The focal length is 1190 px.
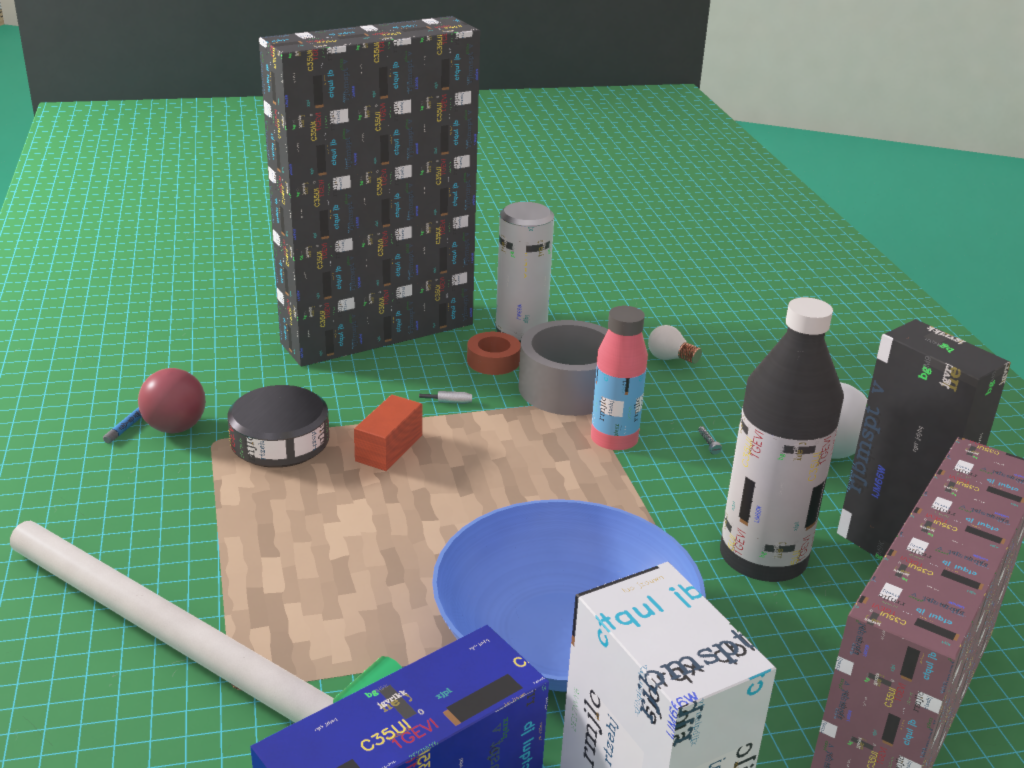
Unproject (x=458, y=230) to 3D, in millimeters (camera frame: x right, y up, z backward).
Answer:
(-52, 151, -1173)

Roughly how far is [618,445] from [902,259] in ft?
7.428

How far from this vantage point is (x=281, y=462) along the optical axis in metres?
1.002

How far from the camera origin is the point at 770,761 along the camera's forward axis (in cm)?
75.8

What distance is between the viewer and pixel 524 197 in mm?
1537

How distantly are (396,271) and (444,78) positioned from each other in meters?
0.190

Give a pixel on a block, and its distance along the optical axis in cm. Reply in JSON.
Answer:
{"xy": [388, 432], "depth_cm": 99.8}

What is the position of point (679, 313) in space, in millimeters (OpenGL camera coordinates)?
(179, 75, -1279)

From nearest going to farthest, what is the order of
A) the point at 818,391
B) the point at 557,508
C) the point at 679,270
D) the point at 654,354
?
the point at 818,391
the point at 557,508
the point at 654,354
the point at 679,270

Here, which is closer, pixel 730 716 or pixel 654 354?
pixel 730 716

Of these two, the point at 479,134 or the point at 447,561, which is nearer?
the point at 447,561

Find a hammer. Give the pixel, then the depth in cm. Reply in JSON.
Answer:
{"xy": [184, 627], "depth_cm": 80.6}

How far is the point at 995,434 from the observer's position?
1.098m

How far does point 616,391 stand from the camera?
1.020 meters

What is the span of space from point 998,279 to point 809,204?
1.674 metres

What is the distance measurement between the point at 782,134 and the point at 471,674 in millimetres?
3462

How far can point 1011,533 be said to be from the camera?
28.39 inches

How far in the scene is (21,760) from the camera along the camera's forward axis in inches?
28.97

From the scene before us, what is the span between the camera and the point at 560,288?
4.325 ft
